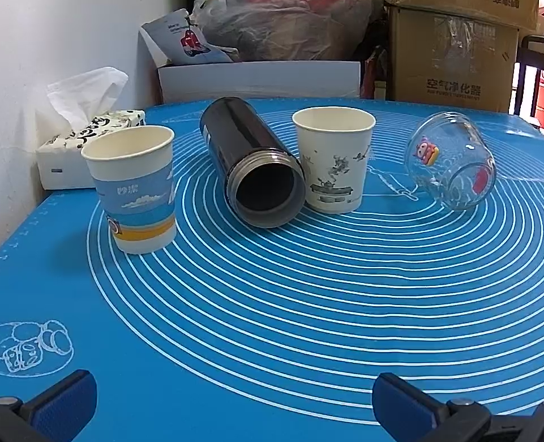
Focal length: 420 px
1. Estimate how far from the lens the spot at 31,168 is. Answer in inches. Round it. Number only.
17
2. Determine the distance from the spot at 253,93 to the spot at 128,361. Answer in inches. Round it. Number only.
23
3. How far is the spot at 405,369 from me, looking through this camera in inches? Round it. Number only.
9
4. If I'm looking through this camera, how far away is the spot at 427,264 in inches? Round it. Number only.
12
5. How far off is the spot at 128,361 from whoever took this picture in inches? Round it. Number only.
9
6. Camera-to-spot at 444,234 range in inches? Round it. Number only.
13
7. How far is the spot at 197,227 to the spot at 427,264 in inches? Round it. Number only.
7
